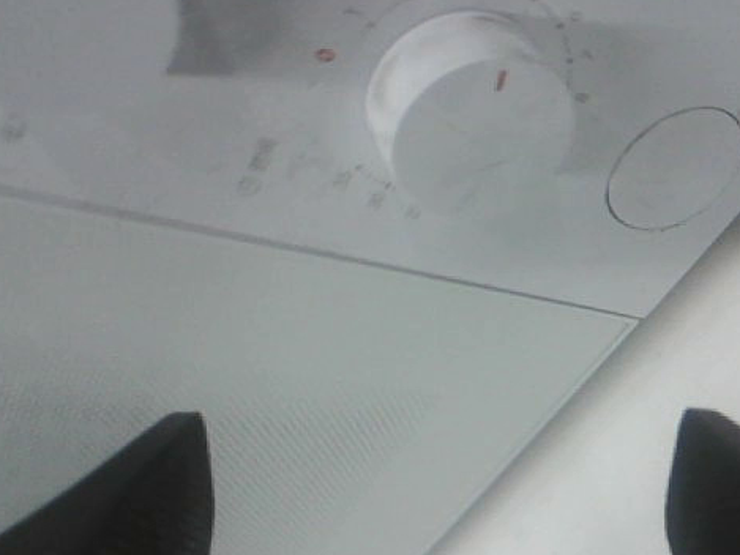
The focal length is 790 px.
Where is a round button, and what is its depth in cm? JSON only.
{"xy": [674, 171], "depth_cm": 18.6}
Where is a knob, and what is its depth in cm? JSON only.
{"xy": [458, 112], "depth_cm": 13.8}
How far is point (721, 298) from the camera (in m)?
0.227
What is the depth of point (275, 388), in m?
0.204
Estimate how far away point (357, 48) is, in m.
0.143
